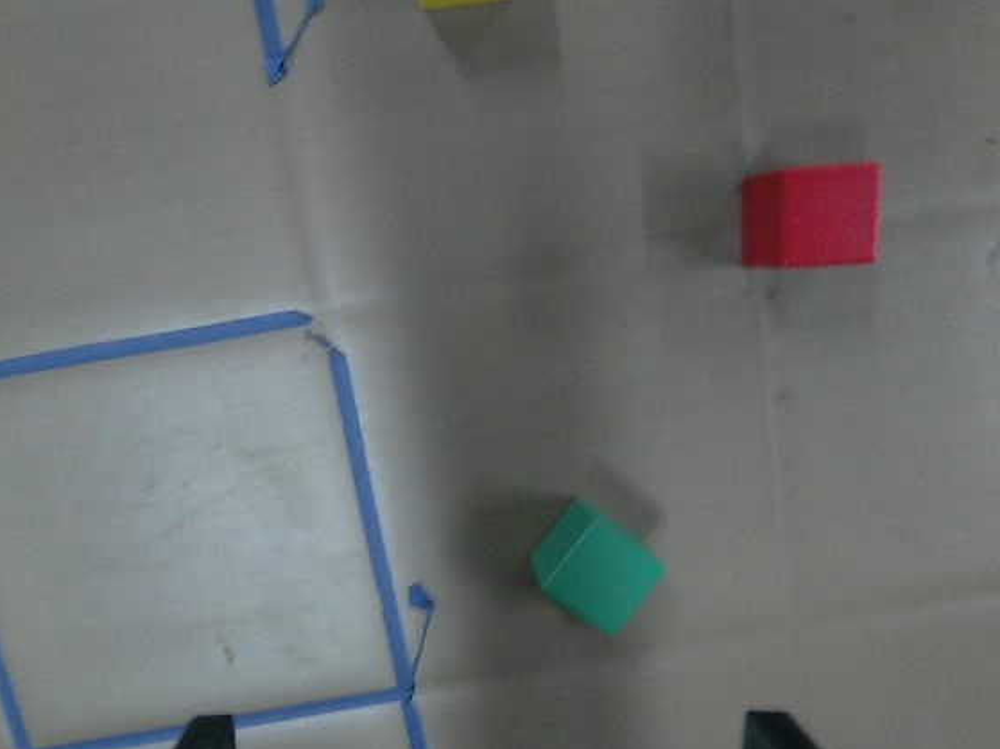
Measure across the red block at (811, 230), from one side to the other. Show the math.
Real span ~ 4.7 cm
Edges: (811, 167), (811, 266)
Span in the image = 266 - 167 = 99 px
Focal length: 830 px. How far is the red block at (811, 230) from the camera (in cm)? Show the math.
Distance = focal length * real span / span in the image = 830 * 4.7 / 99 = 39.4 cm
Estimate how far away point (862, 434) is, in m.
0.481
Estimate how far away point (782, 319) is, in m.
0.466
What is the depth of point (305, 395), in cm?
46.7
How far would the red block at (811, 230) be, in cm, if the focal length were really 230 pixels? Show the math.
Distance = focal length * real span / span in the image = 230 * 4.7 / 99 = 10.9 cm
